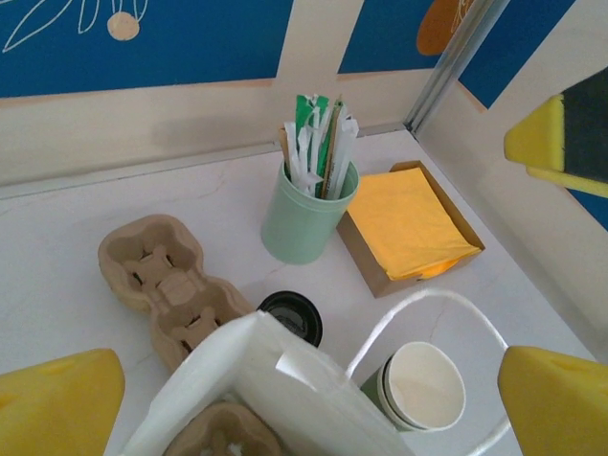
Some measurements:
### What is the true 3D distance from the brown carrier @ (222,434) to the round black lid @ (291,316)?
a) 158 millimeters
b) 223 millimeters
a)

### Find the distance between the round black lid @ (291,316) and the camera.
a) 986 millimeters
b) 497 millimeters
b)

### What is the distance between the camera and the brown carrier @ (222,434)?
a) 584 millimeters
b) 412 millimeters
b)

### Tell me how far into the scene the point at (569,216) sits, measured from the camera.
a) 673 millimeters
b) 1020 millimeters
a)

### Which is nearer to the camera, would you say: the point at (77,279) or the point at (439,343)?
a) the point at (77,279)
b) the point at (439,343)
a)

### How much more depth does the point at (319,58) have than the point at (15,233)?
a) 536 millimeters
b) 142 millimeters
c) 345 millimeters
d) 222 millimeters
b)

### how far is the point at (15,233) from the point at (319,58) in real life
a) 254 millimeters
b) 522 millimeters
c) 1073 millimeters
b)

